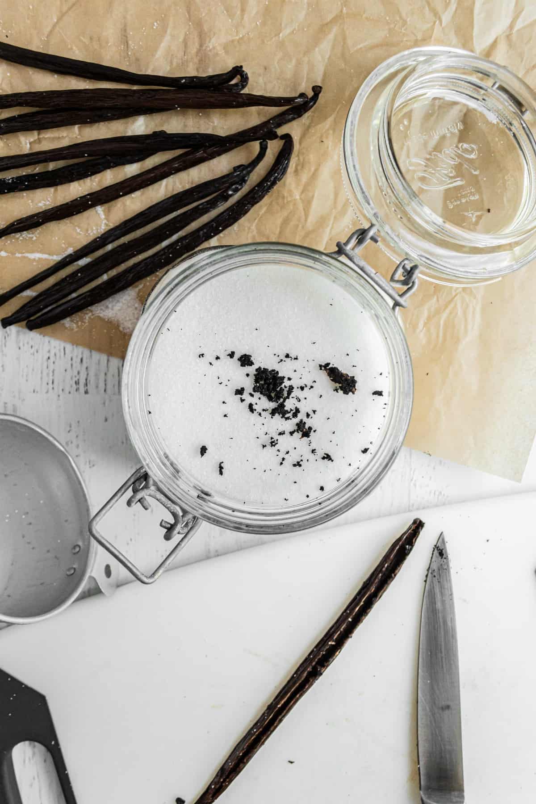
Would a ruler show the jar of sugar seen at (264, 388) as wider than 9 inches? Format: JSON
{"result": false}
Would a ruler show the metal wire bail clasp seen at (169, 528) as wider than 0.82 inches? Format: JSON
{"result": true}
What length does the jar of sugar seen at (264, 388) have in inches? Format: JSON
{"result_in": 5.9}
